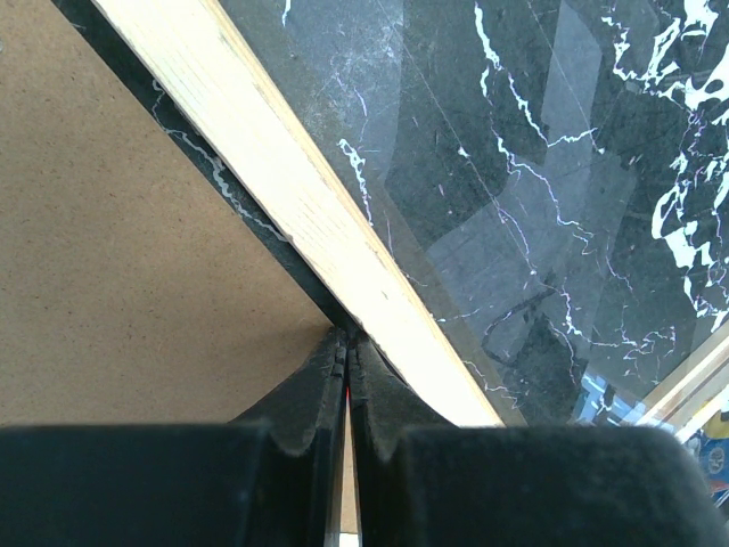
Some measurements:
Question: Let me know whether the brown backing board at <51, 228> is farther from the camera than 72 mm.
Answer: Yes.

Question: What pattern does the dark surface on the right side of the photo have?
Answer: It has irregular, branching white veins like those in marble.

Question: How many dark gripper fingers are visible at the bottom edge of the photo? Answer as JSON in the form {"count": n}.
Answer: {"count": 2}

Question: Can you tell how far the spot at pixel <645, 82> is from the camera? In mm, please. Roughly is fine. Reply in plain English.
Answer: It's 168 mm away.

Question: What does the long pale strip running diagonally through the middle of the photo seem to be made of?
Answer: It seems to be made of light, unfinished wood.

